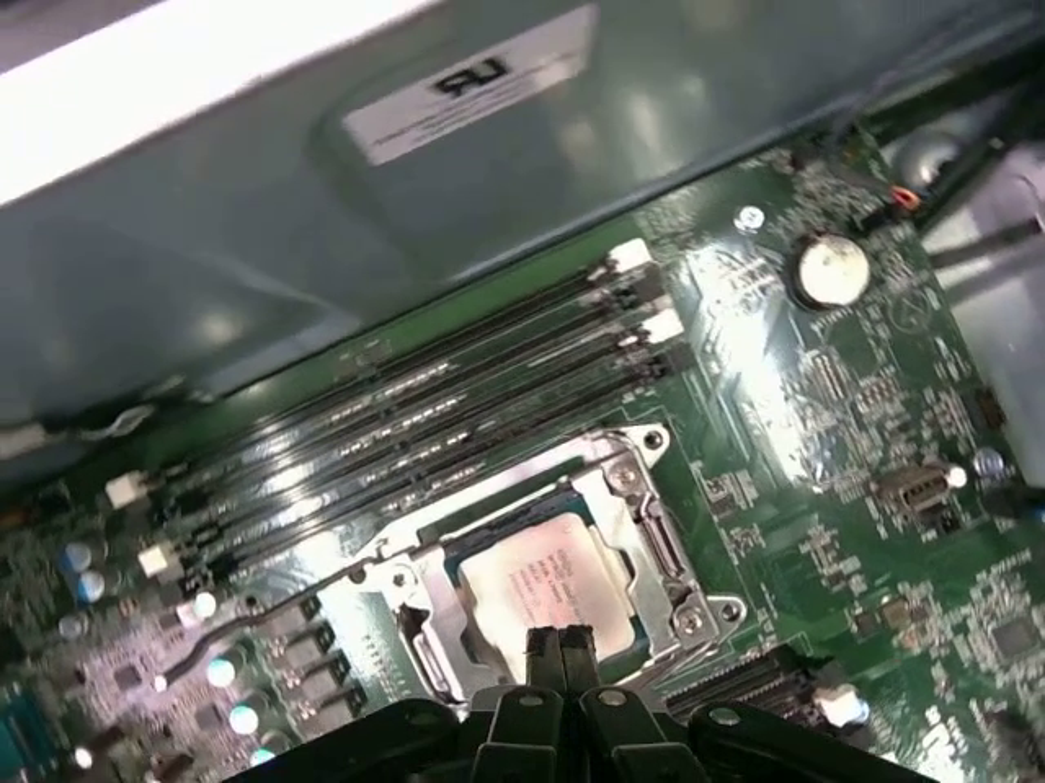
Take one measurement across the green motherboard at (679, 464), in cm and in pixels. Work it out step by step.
True span: about 27.6 cm
Opposite edges: (80, 464), (1014, 464)
Span in the image = 1014 - 80 = 934 px
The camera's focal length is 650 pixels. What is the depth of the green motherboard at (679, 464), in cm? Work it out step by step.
Depth = focal length * true span / span in the image = 650 * 27.6 / 934 = 19.2 cm
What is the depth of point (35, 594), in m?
0.189
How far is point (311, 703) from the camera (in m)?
0.184
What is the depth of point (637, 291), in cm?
17.1
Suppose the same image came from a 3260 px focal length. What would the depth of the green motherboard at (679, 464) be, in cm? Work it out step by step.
Depth = focal length * true span / span in the image = 3260 * 27.6 / 934 = 96.3 cm
